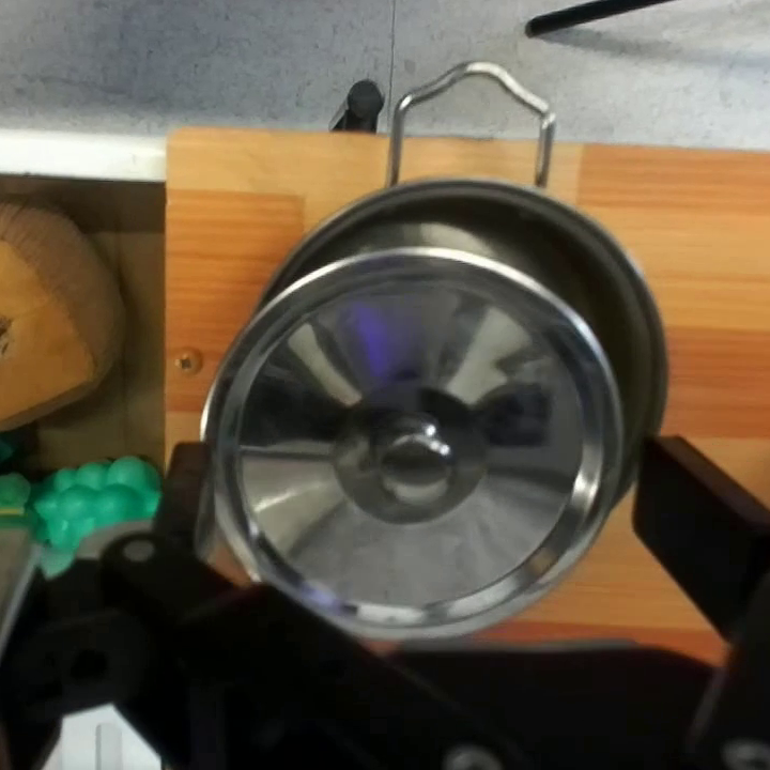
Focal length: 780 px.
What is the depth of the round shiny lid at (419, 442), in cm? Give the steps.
Actual size ~ 9.7 cm
Edge pixels: (238, 336), (588, 541)
Apparent size = sqrt((588 - 238)**2 + (541 - 336)**2) = 406 px
Depth = focal length * actual size / apparent size = 780 * 9.7 / 406 = 18.6 cm
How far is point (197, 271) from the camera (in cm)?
21.3
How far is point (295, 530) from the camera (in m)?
0.19
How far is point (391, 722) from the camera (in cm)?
7.2
